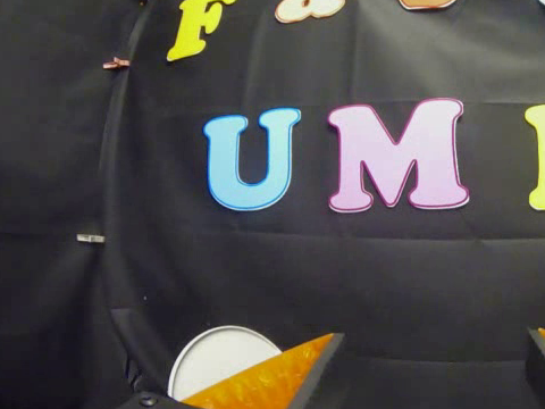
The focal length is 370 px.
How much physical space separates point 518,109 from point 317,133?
0.50 m

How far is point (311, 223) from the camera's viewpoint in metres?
0.91

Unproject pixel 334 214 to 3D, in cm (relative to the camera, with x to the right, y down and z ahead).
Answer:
(14.7, 2.6, 88.3)

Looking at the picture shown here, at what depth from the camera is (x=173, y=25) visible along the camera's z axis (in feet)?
4.35

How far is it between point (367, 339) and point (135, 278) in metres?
0.85

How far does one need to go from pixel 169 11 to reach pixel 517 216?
1561 mm

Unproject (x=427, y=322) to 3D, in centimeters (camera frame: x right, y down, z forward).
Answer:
(32.8, 31.4, 75.6)

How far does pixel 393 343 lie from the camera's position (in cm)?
79.3

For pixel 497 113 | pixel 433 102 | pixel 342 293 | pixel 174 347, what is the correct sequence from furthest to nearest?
pixel 174 347, pixel 342 293, pixel 433 102, pixel 497 113

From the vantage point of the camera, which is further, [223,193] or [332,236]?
[223,193]

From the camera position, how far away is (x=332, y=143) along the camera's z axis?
90.2cm

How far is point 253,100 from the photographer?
1045 millimetres

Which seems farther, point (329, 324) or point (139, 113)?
point (139, 113)

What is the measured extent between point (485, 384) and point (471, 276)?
0.32 metres

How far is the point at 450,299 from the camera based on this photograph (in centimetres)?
73.3

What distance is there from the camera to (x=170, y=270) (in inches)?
45.81

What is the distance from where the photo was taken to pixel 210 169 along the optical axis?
3.589 feet

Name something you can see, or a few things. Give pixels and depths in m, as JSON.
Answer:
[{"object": "black cloth wall", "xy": [407, 283], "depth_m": 0.784}]
